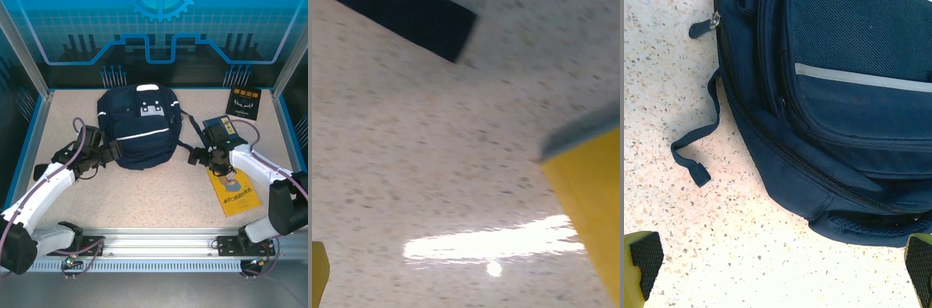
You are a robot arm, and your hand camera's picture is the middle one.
Q1. Which gripper-frame move puts the fingers right at the black strap seen at (377, 4)?
A1. 47 mm to the left; 70 mm up; 94 mm forward

